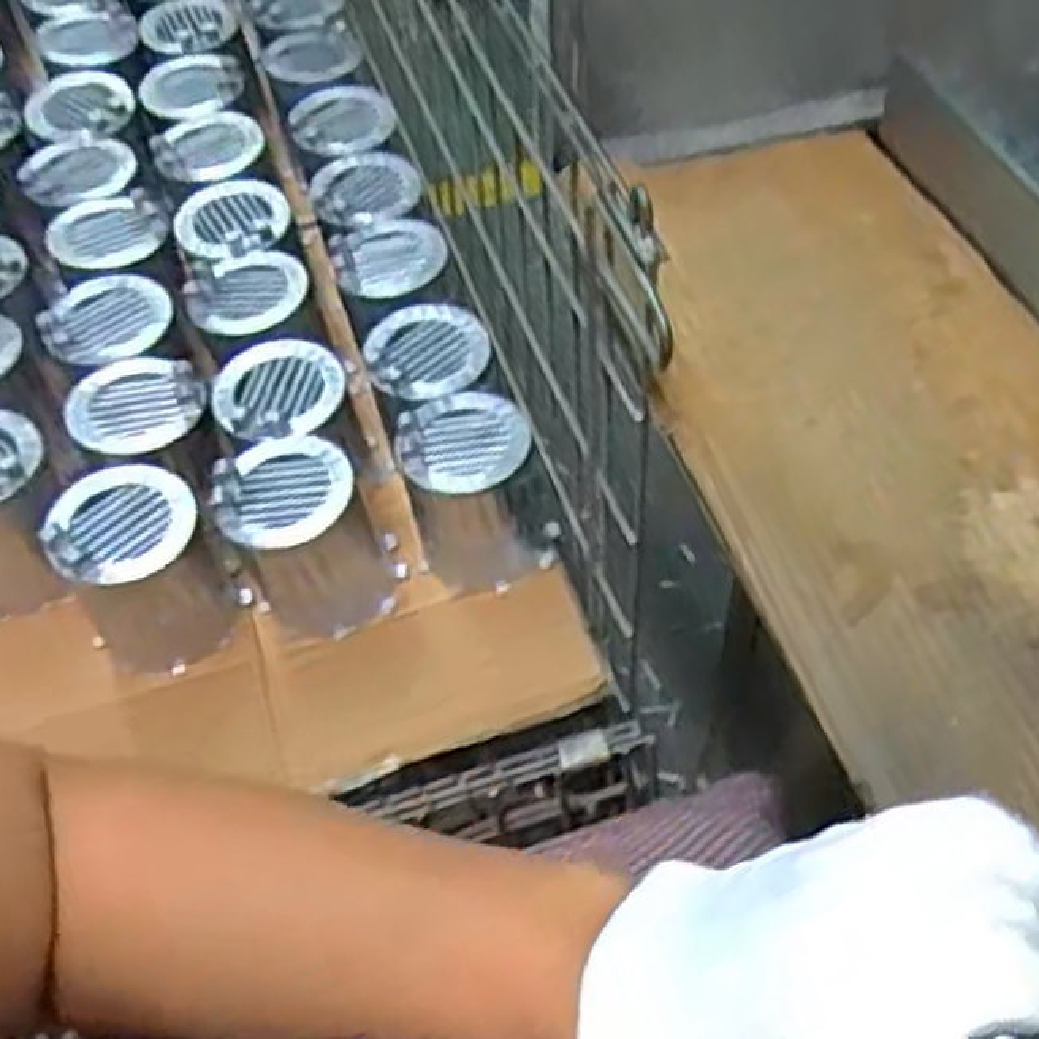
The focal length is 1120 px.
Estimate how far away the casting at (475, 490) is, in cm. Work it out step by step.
Endpoints: (447, 395), (506, 585)
Real size: about 13.9 cm
Size in the image = sqrt((506 - 447)^2 + (585 - 395)^2) = 199 px
Depth = focal length * real size / size in the image = 1120 * 13.9 / 199 = 78.2 cm
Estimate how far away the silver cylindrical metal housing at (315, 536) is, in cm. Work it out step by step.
Endpoints: (259, 442), (340, 634)
Real size: about 14.0 cm
Size in the image = sqrt((340 - 259)^2 + (634 - 442)^2) = 208 px
Depth = focal length * real size / size in the image = 1120 * 14.0 / 208 = 75.4 cm
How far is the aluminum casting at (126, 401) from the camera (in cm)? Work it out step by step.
Endpoints: (63, 407), (206, 406)
Real size: about 9.8 cm
Size in the image = sqrt((206 - 63)^2 + (407 - 406)^2) = 143 px
Depth = focal length * real size / size in the image = 1120 * 9.8 / 143 = 76.8 cm
